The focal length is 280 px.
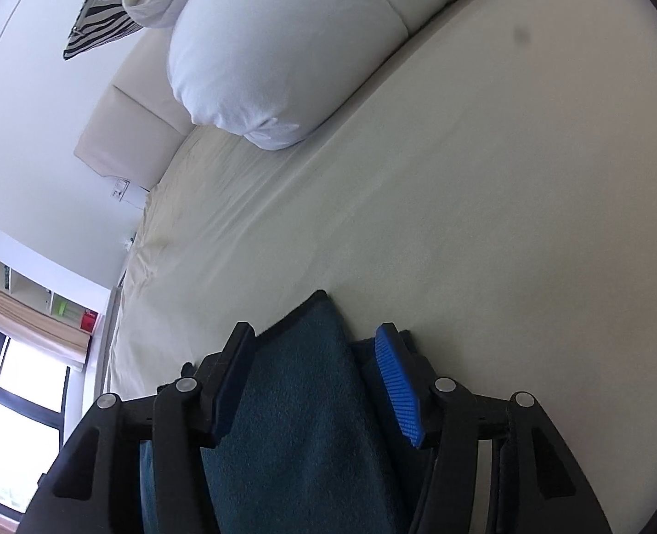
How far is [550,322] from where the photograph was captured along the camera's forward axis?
0.101m

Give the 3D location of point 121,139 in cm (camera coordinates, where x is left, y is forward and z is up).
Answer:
(120.5, 122.2, 73.9)

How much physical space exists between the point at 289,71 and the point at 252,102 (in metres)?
0.056

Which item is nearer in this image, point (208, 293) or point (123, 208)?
point (208, 293)

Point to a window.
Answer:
(0, 399)

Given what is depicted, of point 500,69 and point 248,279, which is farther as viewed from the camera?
point 248,279

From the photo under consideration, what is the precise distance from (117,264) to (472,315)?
7.501 feet

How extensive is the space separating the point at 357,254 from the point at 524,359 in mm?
125

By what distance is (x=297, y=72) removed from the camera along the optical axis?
221 millimetres

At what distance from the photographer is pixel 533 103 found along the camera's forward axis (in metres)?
0.132

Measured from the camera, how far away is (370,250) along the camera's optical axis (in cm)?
18.8

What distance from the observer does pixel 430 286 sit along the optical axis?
0.495 feet

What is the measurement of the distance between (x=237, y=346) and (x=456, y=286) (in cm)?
11.1

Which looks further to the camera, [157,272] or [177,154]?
[177,154]

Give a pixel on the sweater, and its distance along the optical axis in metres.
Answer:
[294, 402], 0.175 metres

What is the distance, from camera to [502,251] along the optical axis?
0.424ft

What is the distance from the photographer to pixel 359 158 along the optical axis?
0.231 metres

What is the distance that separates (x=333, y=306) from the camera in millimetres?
192

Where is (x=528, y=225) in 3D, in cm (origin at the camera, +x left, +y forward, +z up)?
(-10.5, 12.3, 2.1)
